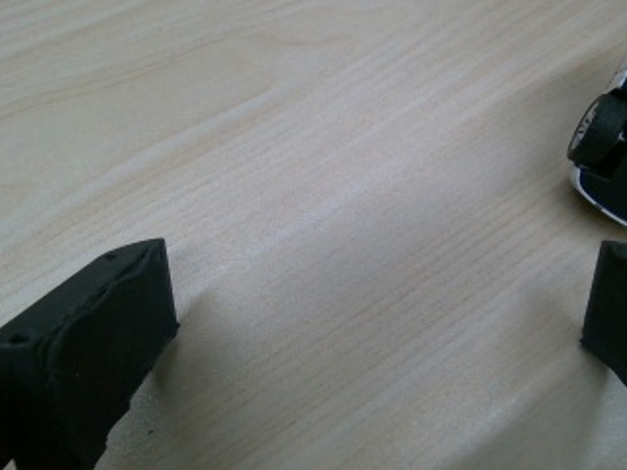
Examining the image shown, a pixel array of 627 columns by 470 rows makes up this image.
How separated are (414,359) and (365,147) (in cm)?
5.9

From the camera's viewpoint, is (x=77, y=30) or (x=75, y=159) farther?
(x=77, y=30)

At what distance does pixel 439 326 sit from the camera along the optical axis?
0.097 metres

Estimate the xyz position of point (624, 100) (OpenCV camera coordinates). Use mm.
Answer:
(70, -30, 91)

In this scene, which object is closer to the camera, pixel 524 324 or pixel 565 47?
pixel 524 324

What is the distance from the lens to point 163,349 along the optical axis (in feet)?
0.317

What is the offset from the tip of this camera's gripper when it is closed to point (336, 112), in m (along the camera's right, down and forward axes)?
(-0.010, -0.044, 0.013)

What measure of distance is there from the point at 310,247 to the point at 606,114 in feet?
0.246

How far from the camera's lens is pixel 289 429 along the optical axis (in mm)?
90

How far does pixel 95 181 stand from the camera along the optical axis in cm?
12.0

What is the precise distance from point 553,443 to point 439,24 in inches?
4.99

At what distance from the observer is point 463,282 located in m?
0.101

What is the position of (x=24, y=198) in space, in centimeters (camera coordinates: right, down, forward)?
(-7.7, -1.0, 11.9)

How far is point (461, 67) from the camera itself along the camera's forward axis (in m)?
0.131

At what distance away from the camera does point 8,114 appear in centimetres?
13.2

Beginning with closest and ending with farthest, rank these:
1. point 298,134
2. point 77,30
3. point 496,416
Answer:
point 496,416
point 298,134
point 77,30

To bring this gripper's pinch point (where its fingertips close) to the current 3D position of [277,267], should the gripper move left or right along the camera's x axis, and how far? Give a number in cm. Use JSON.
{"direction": "left", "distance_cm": 2.6}

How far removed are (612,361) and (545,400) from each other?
1.8 centimetres

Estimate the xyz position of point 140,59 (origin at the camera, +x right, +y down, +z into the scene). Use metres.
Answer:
(-0.055, -0.056, 0.139)

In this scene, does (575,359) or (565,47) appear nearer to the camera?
(575,359)

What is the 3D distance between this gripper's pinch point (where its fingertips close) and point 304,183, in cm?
2.9

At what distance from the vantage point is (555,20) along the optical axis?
0.138 metres

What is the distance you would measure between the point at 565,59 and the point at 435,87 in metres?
0.044

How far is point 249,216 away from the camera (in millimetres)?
112

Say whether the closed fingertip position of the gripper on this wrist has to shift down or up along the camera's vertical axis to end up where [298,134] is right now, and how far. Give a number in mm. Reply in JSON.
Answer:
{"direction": "up", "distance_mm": 37}

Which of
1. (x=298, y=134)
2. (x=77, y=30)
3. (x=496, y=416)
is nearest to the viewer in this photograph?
(x=496, y=416)
